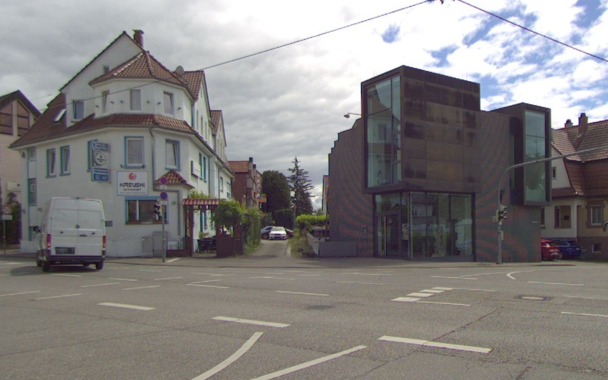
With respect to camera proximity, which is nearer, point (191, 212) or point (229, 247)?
point (229, 247)

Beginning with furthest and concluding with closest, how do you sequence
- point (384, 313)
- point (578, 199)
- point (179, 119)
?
point (578, 199) → point (179, 119) → point (384, 313)

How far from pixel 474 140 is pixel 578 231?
53.3ft

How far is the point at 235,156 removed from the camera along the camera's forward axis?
240 ft

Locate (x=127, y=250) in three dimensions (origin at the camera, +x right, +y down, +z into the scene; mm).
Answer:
(-10242, 3405, 29432)

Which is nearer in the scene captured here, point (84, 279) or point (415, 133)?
point (84, 279)

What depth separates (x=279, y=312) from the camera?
324 inches

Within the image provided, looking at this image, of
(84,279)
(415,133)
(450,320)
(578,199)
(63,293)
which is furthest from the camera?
(578,199)

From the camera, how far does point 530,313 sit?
7823mm

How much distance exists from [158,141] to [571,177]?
3020 cm

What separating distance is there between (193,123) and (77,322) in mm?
29182

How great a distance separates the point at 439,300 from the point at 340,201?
22593mm

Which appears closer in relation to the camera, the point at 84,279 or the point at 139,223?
the point at 84,279

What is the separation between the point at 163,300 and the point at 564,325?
696cm

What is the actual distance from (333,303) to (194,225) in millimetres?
26239

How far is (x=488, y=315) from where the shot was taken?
25.0ft

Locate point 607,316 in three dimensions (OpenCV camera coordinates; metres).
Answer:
(4.73, 1.89, 7.46)

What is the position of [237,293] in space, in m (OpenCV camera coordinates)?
(-1.38, 2.07, 10.35)

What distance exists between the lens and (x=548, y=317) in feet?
24.5

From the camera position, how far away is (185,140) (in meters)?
32.2

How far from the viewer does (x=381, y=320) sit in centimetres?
739

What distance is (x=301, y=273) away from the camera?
47.5 feet

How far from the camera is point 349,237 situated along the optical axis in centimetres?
3014
